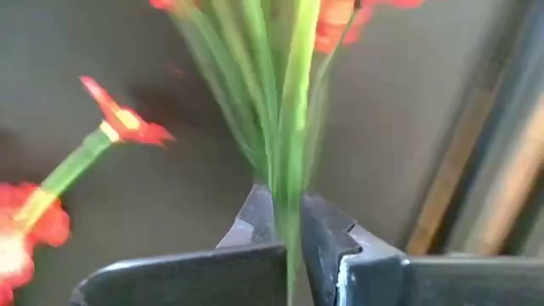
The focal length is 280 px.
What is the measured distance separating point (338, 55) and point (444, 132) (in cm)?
8.6

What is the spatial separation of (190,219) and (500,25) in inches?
8.47

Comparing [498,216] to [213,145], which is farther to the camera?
[498,216]

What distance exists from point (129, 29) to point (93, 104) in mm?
40

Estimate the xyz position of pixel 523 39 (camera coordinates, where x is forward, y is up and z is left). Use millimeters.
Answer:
(167, 69, -150)

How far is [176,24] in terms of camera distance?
0.13m

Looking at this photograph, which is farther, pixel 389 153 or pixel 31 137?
pixel 389 153

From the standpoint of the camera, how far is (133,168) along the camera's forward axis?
0.469 feet

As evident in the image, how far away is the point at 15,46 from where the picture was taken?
0.12 metres

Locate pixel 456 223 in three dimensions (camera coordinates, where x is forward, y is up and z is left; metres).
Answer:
(0.182, -0.047, -0.120)

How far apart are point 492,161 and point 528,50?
0.230 ft

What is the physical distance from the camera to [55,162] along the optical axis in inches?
5.32

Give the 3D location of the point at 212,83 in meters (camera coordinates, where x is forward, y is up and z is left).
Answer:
(0.139, 0.035, 0.032)

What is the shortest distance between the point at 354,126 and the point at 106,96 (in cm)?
13.2

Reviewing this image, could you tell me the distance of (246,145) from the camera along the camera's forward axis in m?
0.15

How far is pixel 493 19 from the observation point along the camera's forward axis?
163 millimetres

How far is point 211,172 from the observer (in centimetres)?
15.1

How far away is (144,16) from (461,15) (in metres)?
0.17

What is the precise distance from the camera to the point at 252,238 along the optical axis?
65 mm

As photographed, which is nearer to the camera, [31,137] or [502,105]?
[31,137]

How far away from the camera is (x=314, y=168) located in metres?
0.16
